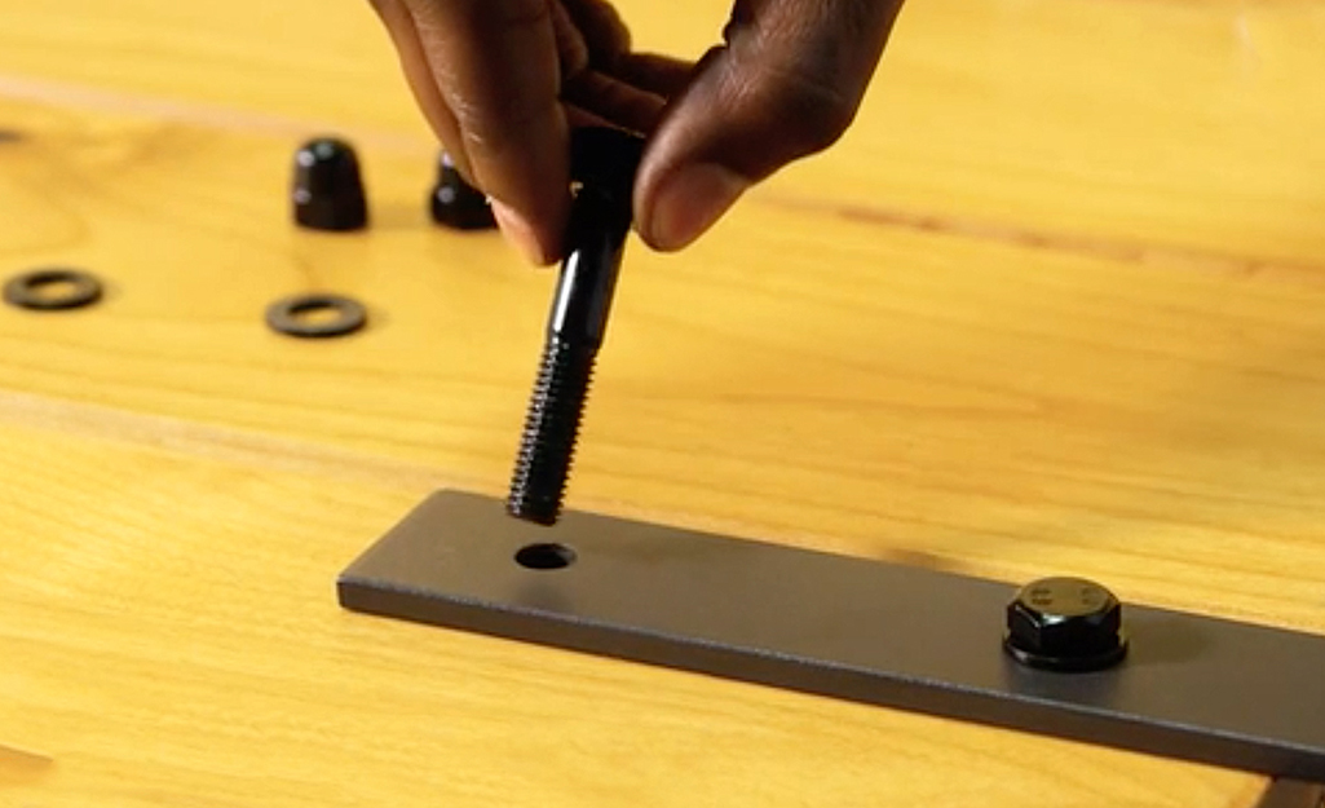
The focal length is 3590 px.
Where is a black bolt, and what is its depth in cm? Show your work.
Location: (575, 319)
Edges: (533, 521), (615, 131)
Apparent span = sqrt((615 - 533)^2 + (521 - 131)^2) = 399 px
Physical span: about 5.8 cm
Depth = focal length * physical span / apparent span = 3590 * 5.8 / 399 = 52.2 cm
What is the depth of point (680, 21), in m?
0.805
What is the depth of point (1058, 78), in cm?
76.1
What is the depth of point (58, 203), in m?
0.670
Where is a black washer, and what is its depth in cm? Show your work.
Location: (314, 303)
Edges: (266, 316), (367, 316)
Apparent span = 367 - 266 = 101 px
Physical span: about 1.7 cm
Depth = focal length * physical span / apparent span = 3590 * 1.7 / 101 = 60.4 cm
